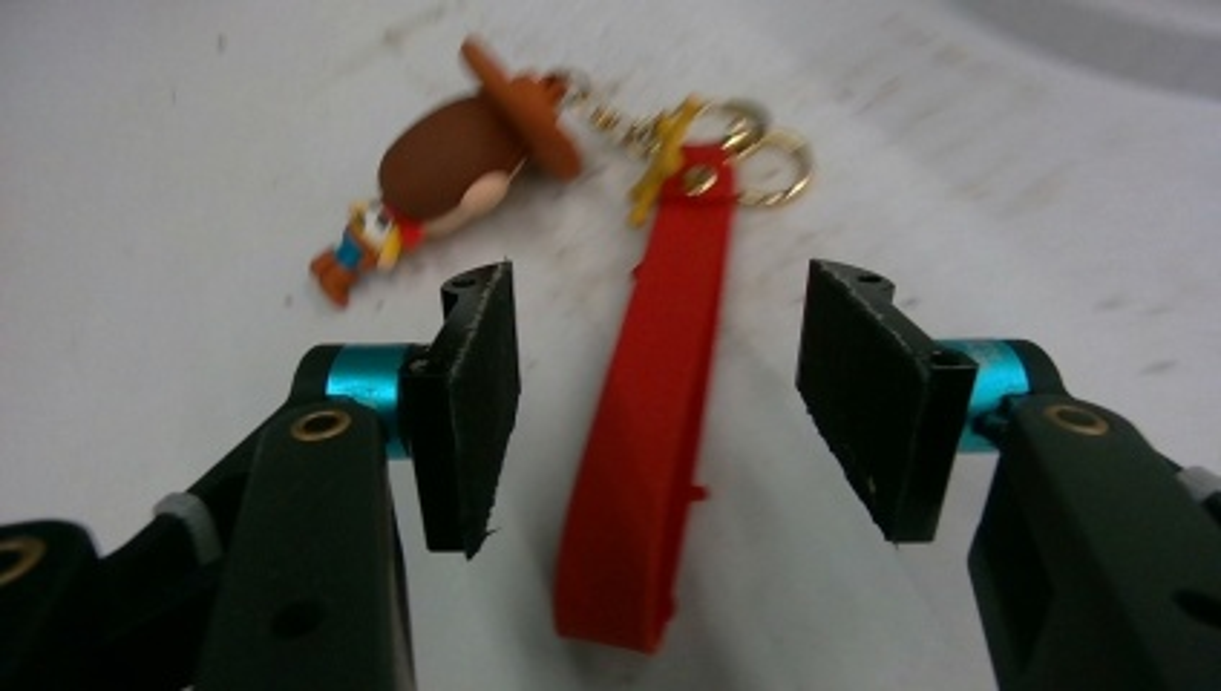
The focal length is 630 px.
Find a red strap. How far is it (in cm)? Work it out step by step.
Position in the image: (655, 433)
Endpoints: (606, 382), (703, 407)
Size in the image = √((703 − 606)² + (407 − 382)²) = 100 px
Real size ≈ 1.9 cm
Depth = focal length × real size ÷ size in the image = 630 × 1.9 ÷ 100 = 12.0 cm
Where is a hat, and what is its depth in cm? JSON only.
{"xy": [522, 110], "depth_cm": 13.7}
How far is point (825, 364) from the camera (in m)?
0.095
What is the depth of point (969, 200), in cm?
14.0
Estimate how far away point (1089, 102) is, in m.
0.149
